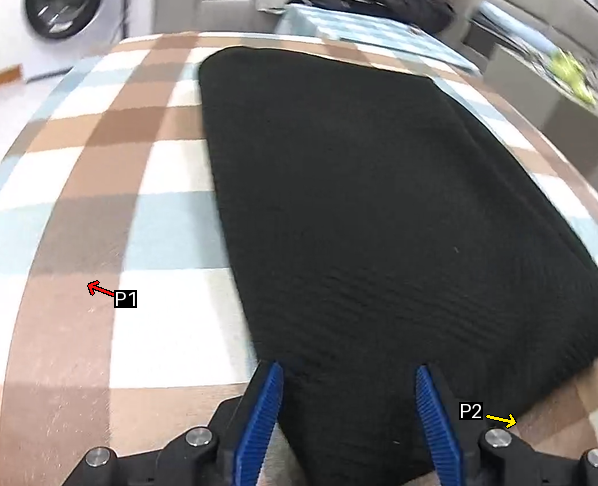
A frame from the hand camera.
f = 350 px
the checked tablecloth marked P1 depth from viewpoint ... 179 mm
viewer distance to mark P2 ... 146 mm
